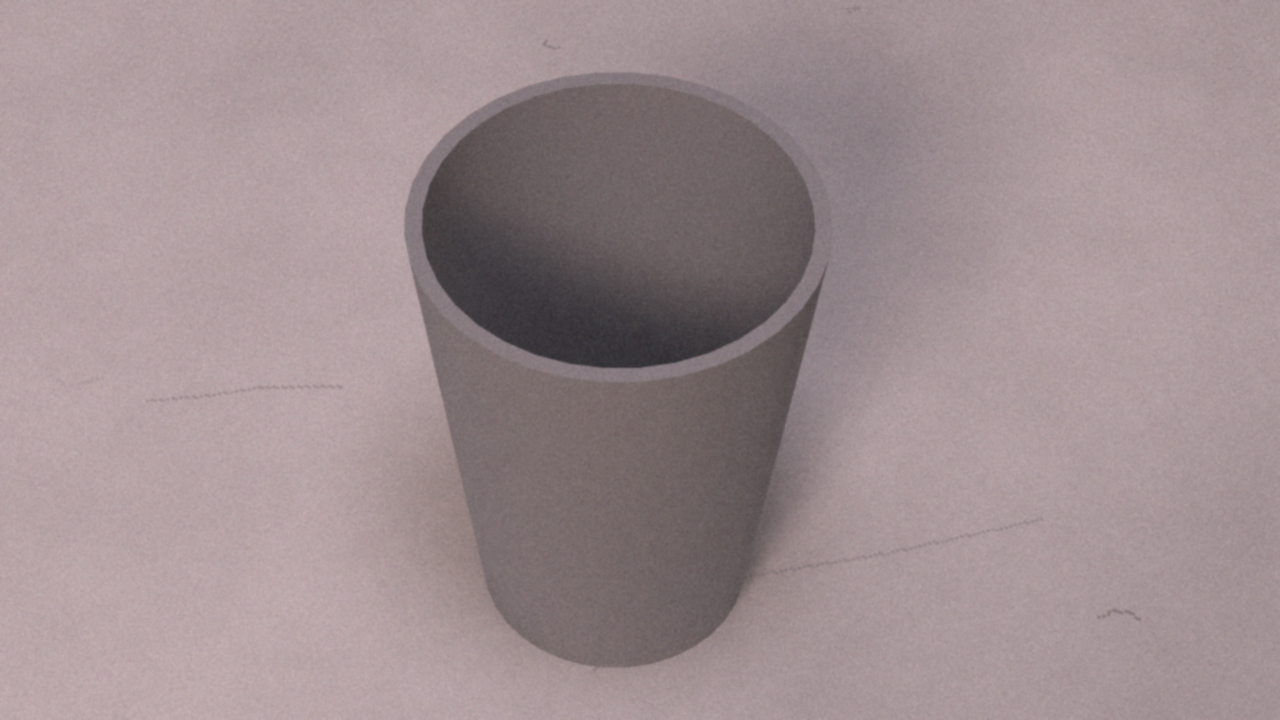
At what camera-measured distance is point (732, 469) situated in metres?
0.512

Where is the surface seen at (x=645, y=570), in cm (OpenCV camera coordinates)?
(0.1, 3.8, 52.8)

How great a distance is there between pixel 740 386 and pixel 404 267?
152mm

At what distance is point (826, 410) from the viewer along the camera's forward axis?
59.9cm

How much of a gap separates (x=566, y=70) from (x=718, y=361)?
0.198 metres

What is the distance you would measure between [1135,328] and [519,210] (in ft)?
0.493

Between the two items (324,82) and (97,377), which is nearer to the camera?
(97,377)

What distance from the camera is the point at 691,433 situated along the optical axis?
49.4 cm

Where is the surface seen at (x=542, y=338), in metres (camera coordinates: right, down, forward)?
(-0.019, -0.004, 0.558)

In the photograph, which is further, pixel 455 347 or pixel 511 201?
pixel 511 201

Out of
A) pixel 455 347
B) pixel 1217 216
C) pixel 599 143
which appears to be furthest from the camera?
pixel 1217 216

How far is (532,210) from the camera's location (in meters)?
0.537

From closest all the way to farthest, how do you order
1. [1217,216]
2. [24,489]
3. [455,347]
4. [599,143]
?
[455,347] < [599,143] < [24,489] < [1217,216]

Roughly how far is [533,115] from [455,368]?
5.3 cm

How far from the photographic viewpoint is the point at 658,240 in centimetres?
54.6

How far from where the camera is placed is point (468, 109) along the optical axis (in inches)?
25.81

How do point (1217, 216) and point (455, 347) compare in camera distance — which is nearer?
point (455, 347)

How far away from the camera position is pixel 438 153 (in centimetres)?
51.1

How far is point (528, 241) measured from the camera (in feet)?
1.775

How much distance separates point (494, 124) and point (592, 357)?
0.214 ft

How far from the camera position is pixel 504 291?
1.785ft

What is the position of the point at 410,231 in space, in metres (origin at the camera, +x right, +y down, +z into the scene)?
(-0.039, -0.022, 0.499)
